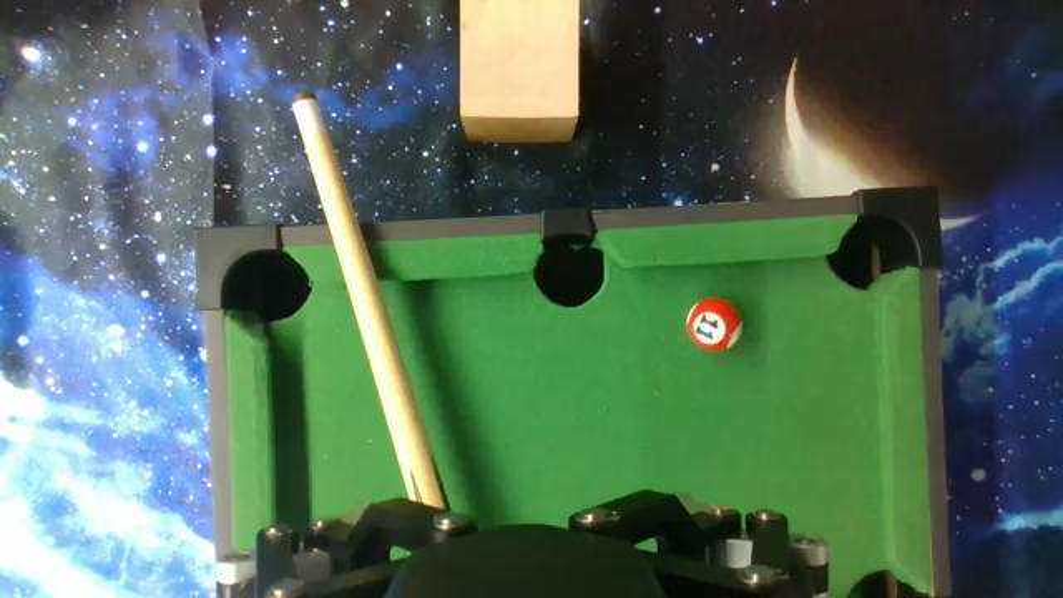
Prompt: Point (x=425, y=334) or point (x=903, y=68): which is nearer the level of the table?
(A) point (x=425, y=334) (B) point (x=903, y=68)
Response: B

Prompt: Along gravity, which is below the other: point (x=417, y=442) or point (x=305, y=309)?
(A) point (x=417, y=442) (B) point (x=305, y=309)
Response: B

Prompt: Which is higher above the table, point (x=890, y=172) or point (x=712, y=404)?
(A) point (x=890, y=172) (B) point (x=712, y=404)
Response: B

